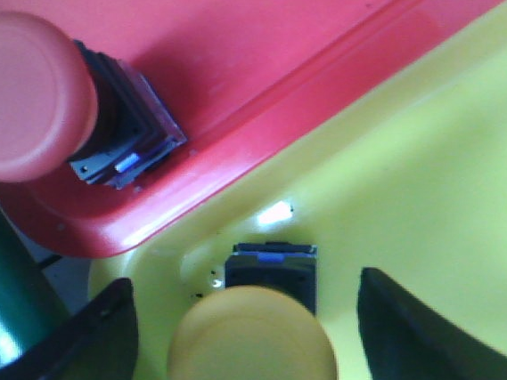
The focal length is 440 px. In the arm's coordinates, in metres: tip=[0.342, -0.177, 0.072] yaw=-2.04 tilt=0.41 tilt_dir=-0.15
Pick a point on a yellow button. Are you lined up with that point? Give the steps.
Yellow button: pixel (253, 351)
Where the gripper would land: (253, 308)
Error right in the image ~ 0.003 m
Error up in the image ~ -0.004 m
Image right, in the arm's axes = (cos(yaw), sin(yaw)) = (cos(-2.04), sin(-2.04)) = (-0.452, -0.892)
Image up, in the arm's axes = (-sin(yaw), cos(yaw)) = (0.892, -0.452)
Move = error right * image right + error up * image up = 0.003 * (-0.452, -0.892) + (-0.004) * (0.892, -0.452) = (-0.005, -0.001) m
Target = tip + move = (0.342, -0.177) + (-0.005, -0.001) = (0.337, -0.178) m
Distance to move = sqrt((-0.005)**2 + (-0.001)**2) = 0.005 m
Lined up (within 0.02 m)? 0.005 < 0.02, so yes
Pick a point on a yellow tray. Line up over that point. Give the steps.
Yellow tray: pixel (423, 181)
Where the gripper would land: (253, 308)
Error right in the image ~ 0.057 m
Error up in the image ~ 0.033 m
Image right, in the arm's axes = (cos(yaw), sin(yaw)) = (cos(-2.04), sin(-2.04)) = (-0.452, -0.892)
Image up, in the arm's axes = (-sin(yaw), cos(yaw)) = (0.892, -0.452)
Move = error right * image right + error up * image up = 0.057 * (-0.452, -0.892) + 0.033 * (0.892, -0.452) = (0.004, -0.066) m
Target = tip + move = (0.342, -0.177) + (0.004, -0.066) = (0.346, -0.243) m
Distance to move = sqrt(0.004**2 + (-0.066)**2) = 0.066 m
Already lined up (within 0.02 m)? 0.066 >= 0.02, so no
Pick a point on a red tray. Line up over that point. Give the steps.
Red tray: pixel (254, 65)
Where the gripper would land: (253, 308)
Error right in the image ~ -0.004 m
Error up in the image ~ 0.080 m
Image right, in the arm's axes = (cos(yaw), sin(yaw)) = (cos(-2.04), sin(-2.04)) = (-0.452, -0.892)
Image up, in the arm's axes = (-sin(yaw), cos(yaw)) = (0.892, -0.452)
Move = error right * image right + error up * image up = -0.004 * (-0.452, -0.892) + 0.080 * (0.892, -0.452) = (0.073, -0.033) m
Target = tip + move = (0.342, -0.177) + (0.073, -0.033) = (0.415, -0.210) m
Distance to move = sqrt(0.073**2 + (-0.033)**2) = 0.080 m
Already lined up (within 0.02 m)? 0.080 >= 0.02, so no
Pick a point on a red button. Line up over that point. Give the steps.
Red button: pixel (22, 95)
Where the gripper would land: (253, 308)
Error right in the image ~ -0.046 m
Error up in the image ~ 0.053 m
Image right, in the arm's axes = (cos(yaw), sin(yaw)) = (cos(-2.04), sin(-2.04)) = (-0.452, -0.892)
Image up, in the arm's axes = (-sin(yaw), cos(yaw)) = (0.892, -0.452)
Move = error right * image right + error up * image up = -0.046 * (-0.452, -0.892) + 0.053 * (0.892, -0.452) = (0.068, 0.017) m
Target = tip + move = (0.342, -0.177) + (0.068, 0.017) = (0.410, -0.160) m
Distance to move = sqrt(0.068**2 + 0.017**2) = 0.070 m
Already lined up (within 0.02 m)? 0.070 >= 0.02, so no
